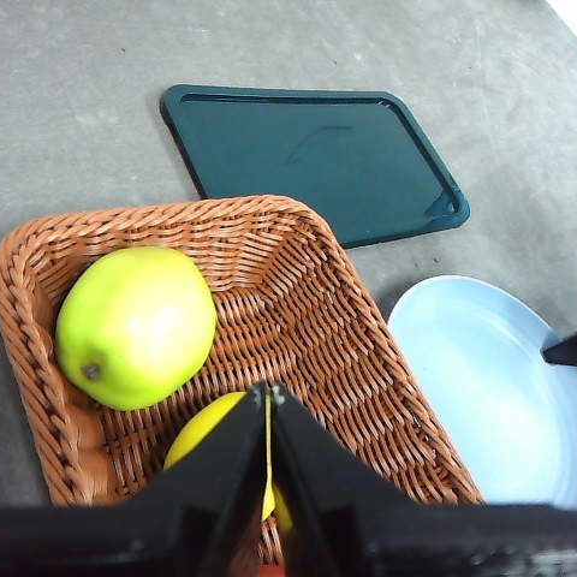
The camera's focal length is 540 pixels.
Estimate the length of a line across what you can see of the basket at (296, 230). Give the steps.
True span ≈ 20.4 cm
Edges: (7, 351), (398, 347)
Span in pixels = sqrt((398 - 7)^2 + (351 - 347)^2) = 391 px
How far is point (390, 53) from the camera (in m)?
0.631
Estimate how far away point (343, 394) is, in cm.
32.9
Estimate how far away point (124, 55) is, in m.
0.445
